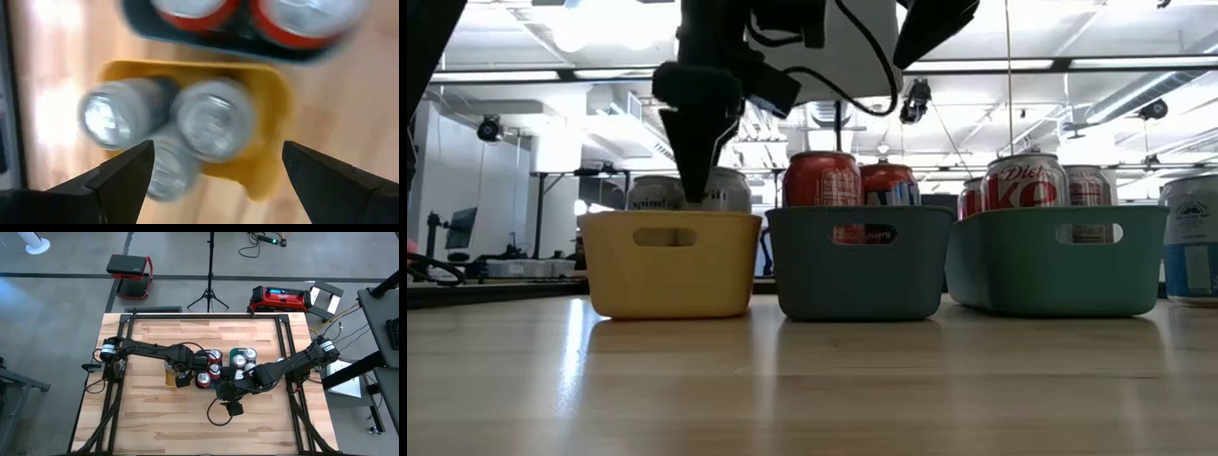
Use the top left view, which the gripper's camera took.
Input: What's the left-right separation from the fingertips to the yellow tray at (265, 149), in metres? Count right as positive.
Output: 0.077
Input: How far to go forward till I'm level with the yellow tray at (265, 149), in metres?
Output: 0.147
